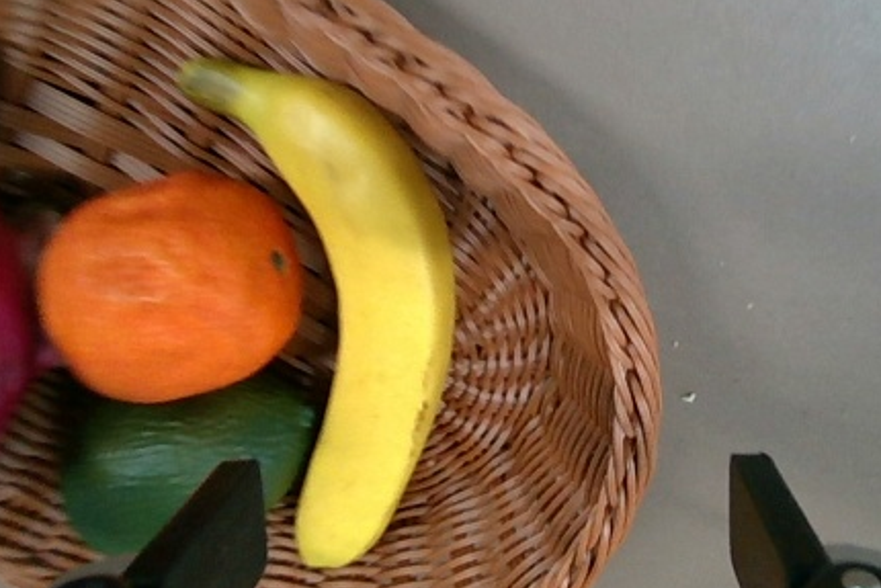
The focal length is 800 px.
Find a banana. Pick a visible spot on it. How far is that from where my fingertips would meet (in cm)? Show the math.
Where the fingertips would meet: pixel (497, 472), depth: about 16.4 cm
Banana: pixel (371, 304), depth: about 24.9 cm
Forward = object depth - fingertip depth = 24.9 - 16.4 = 8.5 cm
Right of the fingertips: about -4.5 cm
Down from the fingertips: about -2.2 cm
Straight-line distance = sqrt(forward^2 + right^2 + down^2) = sqrt(8.5^2 + (-4.5)^2 + (-2.2)^2) = 9.9 cm
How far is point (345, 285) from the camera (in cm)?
25.0
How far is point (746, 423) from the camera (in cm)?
32.3
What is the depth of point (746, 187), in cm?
29.3
